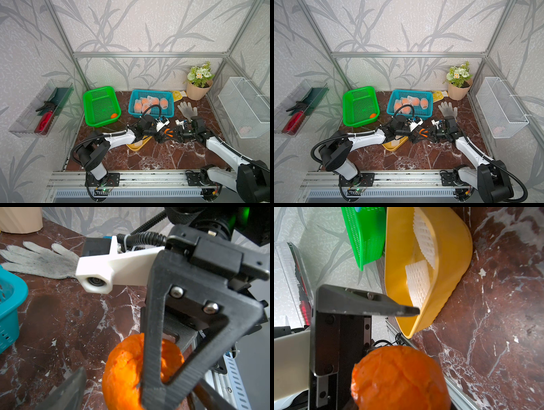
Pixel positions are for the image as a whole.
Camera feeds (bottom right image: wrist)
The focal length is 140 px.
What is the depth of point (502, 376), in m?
0.19
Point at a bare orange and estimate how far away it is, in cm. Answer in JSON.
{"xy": [400, 390], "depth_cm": 6.2}
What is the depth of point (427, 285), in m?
0.27
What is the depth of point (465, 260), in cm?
17.4
